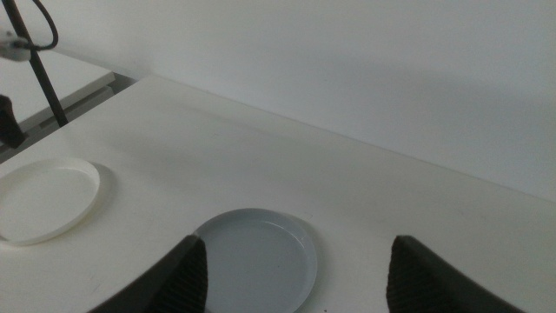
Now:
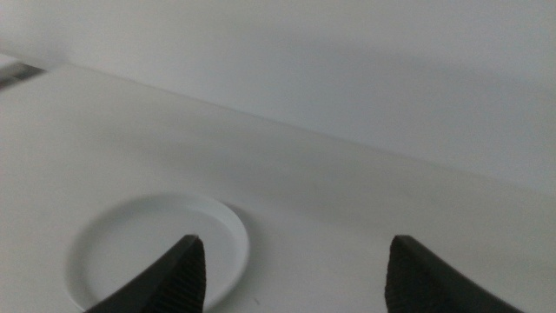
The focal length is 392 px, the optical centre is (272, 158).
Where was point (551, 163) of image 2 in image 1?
out of view
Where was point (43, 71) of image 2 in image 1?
[132, 80]
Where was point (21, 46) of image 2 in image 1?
[111, 57]
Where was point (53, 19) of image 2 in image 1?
[140, 36]
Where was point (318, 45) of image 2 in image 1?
[383, 71]
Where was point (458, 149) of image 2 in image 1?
[518, 170]
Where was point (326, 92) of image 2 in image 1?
[389, 112]
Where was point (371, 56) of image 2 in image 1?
[435, 82]
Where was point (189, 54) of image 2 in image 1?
[261, 72]
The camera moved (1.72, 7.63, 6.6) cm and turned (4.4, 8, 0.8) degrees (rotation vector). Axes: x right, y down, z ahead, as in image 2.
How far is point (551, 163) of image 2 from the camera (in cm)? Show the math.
In image 1: out of view, so can't triangulate
Depth ≈ 53.5 cm
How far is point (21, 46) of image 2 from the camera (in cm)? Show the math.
In image 1: (111, 57)
Lens distortion: small
With the camera's turn undone = (111, 57) rotated by (-4.4, -8, -0.8) degrees = (45, 85)
Disparity in y = 85 − 46 = 39 px
Pixels from centre = 85 − 158 = -73 px
Depth = (focal length × move down − pixels from centre × move ahead) / disparity = (392 × 7.63 − (-73) × 6.6) / 39 = (2990.96 − (-481.8)) / 39 = 3472.76 / 39 = 89.0 cm
